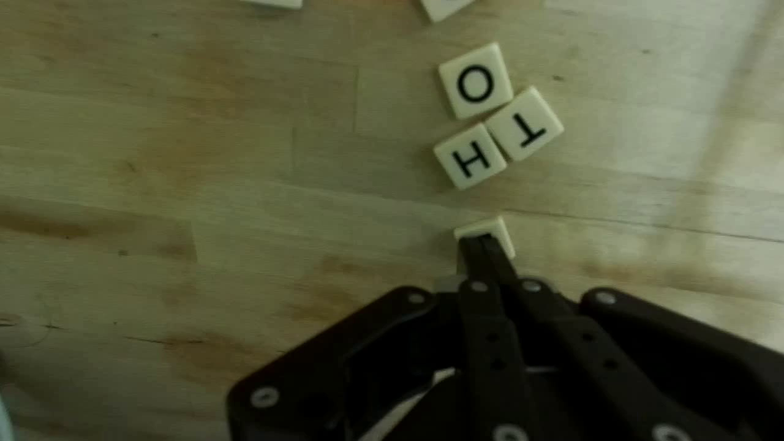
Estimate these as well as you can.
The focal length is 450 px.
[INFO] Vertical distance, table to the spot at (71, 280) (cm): 0.0
